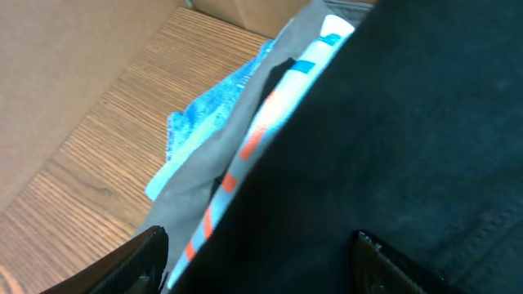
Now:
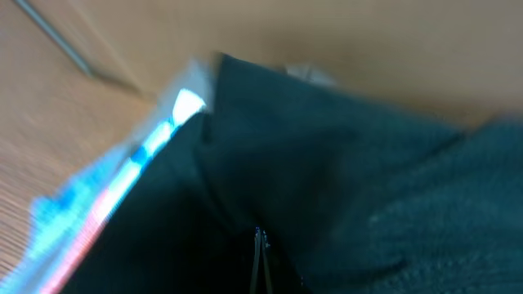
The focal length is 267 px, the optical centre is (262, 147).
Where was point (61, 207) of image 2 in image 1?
[190, 121]
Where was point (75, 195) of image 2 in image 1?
[199, 114]
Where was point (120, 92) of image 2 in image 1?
[226, 28]
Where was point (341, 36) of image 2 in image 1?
out of view
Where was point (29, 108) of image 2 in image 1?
[151, 39]
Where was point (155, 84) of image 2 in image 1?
[263, 21]
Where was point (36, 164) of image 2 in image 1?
[162, 87]
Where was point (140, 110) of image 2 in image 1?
[245, 46]
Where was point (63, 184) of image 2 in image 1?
[185, 105]
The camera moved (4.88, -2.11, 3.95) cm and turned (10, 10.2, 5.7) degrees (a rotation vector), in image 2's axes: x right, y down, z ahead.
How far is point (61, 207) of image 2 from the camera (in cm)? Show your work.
Match in image 1: (190, 121)
Lens distortion: small
Corrected for the turn = (190, 121) rotated by (-10, -10.2, -5.7) degrees = (136, 178)
Parallax in x = 136 - 61 = 75 px
Pixels from centre = 136 - 262 = -126 px
Depth = (focal length * move right - pixels from centre * move ahead) / parallax = (267 * 4.88 - (-126) * 3.95) / 75 = (1302.96 - (-497.7)) / 75 = 1800.66 / 75 = 24.0 cm
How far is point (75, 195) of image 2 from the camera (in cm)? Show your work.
Match in image 1: (199, 114)
Lens distortion: small
Corrected for the turn = (199, 114) rotated by (-10, -10.2, -5.7) degrees = (146, 169)
Parallax in x = 146 - 75 = 71 px
Pixels from centre = 146 - 262 = -116 px
Depth = (focal length * move right - pixels from centre * move ahead) / parallax = (267 * 4.88 - (-116) * 3.95) / 71 = (1302.96 - (-458.2)) / 71 = 1761.16 / 71 = 24.8 cm
